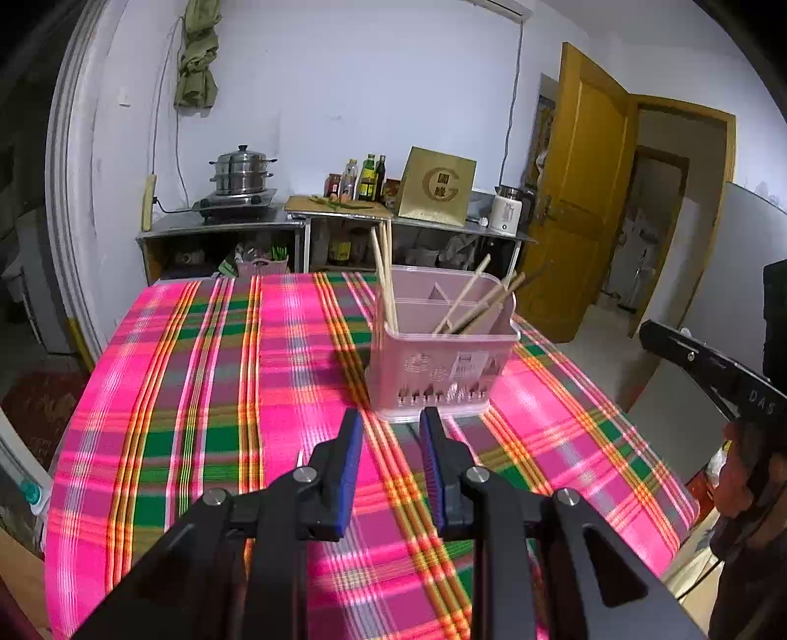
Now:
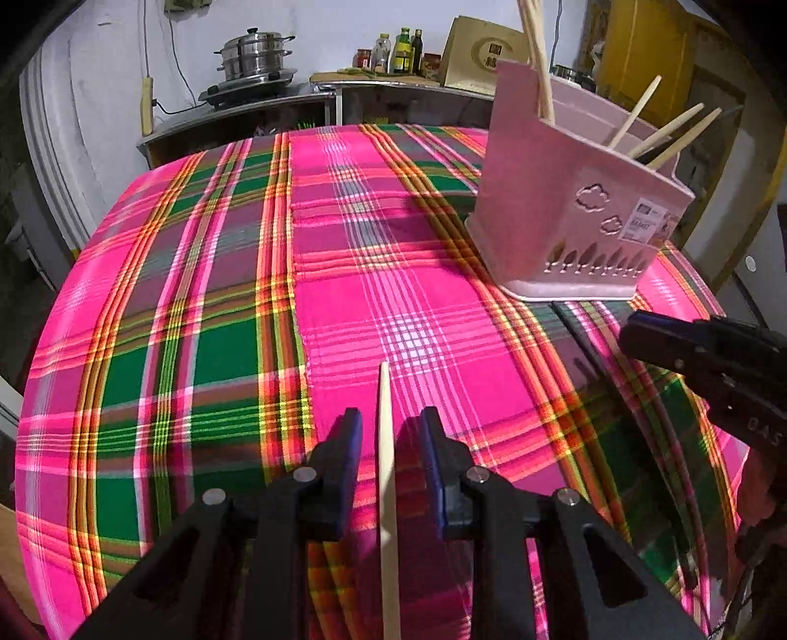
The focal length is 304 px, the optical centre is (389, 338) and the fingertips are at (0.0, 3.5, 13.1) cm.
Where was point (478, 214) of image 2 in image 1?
[370, 366]
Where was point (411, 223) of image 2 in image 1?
[330, 372]
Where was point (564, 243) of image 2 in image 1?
[407, 388]
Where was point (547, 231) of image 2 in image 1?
[393, 385]
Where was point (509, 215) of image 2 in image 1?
[379, 372]
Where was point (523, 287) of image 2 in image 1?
[388, 414]
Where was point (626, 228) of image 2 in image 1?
[453, 373]
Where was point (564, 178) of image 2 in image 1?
[395, 358]
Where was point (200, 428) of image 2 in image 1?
[209, 476]
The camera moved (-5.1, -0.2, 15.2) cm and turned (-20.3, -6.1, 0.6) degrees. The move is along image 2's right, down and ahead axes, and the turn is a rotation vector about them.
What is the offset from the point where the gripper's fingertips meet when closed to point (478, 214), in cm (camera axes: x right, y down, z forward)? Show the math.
Match in image 1: (370, 366)
Lens distortion: too large to triangulate
Depth by eye ≈ 21.1 cm
Right of the camera ≈ 6.8 cm
Down from the camera ≈ -9.4 cm
From the fingertips = (right, down, depth) − fingertips = (6.8, -9.4, 21.1) − (0.0, 3.5, 13.1) = (6.8, -12.9, 8.0) cm
Is that point where the fingertips would close? no
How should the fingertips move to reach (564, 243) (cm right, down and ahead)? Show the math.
Match in image 1: (407, 388)
Lens distortion: too large to triangulate
Depth by eye ≈ 14.9 cm
Right of the camera ≈ 10.2 cm
Down from the camera ≈ -5.5 cm
From the fingertips = (right, down, depth) − fingertips = (10.2, -5.5, 14.9) − (0.0, 3.5, 13.1) = (10.2, -9.0, 1.8) cm
Is that point where the fingertips would close? no
